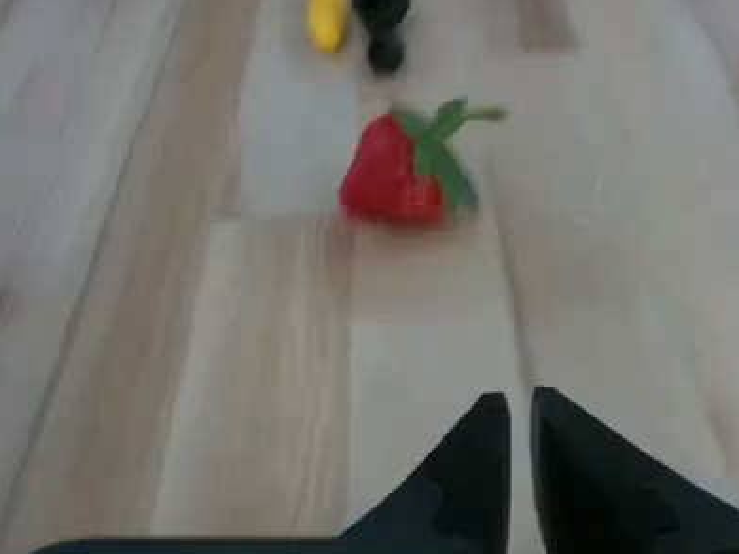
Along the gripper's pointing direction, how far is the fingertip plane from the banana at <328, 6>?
Looks like 180 mm.

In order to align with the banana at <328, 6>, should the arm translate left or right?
Should be left.

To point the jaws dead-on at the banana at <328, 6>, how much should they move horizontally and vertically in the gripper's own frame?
Move the gripper 64 mm to the left and 86 mm up.

